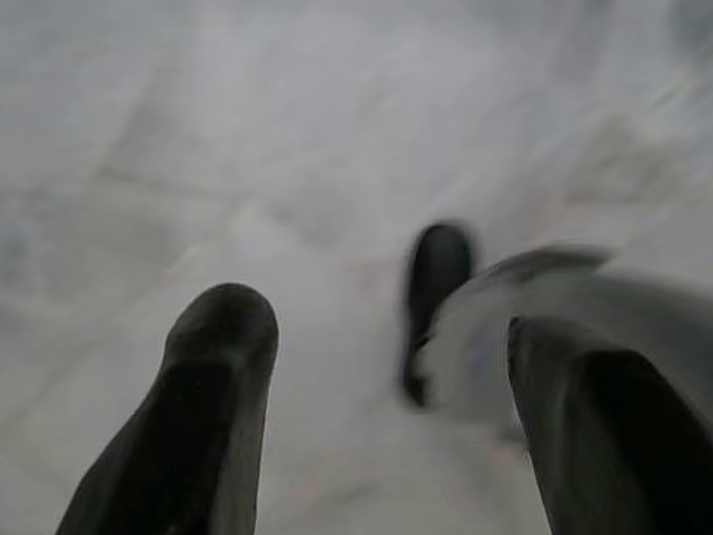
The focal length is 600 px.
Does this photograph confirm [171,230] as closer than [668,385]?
No

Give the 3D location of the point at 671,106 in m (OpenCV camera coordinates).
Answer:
(0.311, -0.159, 0.598)

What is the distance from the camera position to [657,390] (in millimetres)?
70

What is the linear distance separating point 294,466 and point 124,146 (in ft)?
1.22

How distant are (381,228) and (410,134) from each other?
3.79 inches

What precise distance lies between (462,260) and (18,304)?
451 mm

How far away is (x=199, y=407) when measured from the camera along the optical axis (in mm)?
64

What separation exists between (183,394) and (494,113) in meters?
0.57

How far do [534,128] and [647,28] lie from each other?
0.469 feet

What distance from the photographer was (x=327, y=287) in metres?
0.61

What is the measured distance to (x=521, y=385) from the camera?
0.323 feet

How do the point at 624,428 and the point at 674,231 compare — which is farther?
the point at 674,231

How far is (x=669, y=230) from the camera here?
2.001 feet

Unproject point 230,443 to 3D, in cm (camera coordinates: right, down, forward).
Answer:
(-1.3, 1.9, 6.2)

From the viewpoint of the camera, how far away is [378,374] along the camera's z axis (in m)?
0.62

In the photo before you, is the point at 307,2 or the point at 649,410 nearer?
the point at 649,410

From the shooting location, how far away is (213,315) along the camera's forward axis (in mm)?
89

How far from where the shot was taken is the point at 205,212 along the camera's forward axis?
23.36 inches

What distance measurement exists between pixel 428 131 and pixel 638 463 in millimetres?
556

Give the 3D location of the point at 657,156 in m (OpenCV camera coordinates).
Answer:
(0.301, -0.111, 0.602)

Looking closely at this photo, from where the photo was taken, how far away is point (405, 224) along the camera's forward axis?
1.978ft
